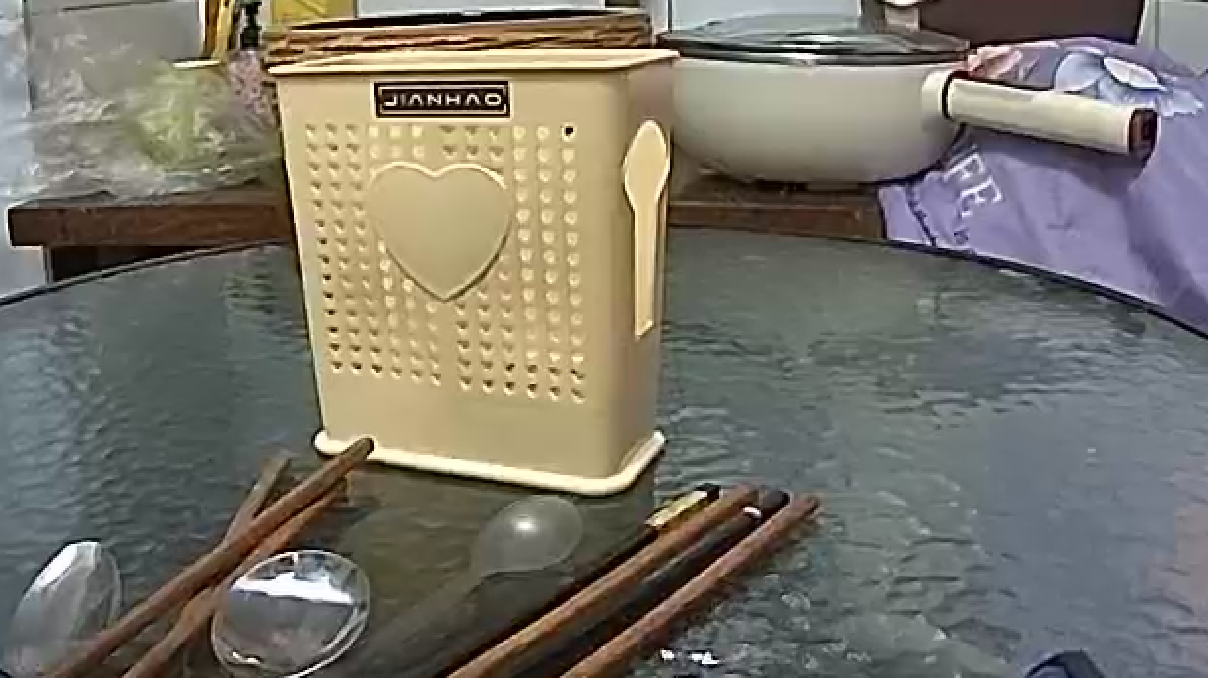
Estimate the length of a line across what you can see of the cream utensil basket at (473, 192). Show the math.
Real span ≈ 16.0 cm
Edges: (471, 476), (476, 49)
Span in pixels = √((476 - 471)² + (476 - 49)²) = 427 px
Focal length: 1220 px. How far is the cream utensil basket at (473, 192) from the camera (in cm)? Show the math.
Distance = focal length × real span / span in pixels = 1220 × 16.0 / 427 = 45.7 cm
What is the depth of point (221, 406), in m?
0.554
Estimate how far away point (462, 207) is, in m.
0.428
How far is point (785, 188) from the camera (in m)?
1.023
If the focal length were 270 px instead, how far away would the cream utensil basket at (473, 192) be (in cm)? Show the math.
Distance = focal length × real span / span in pixels = 270 × 16.0 / 427 = 10.1 cm
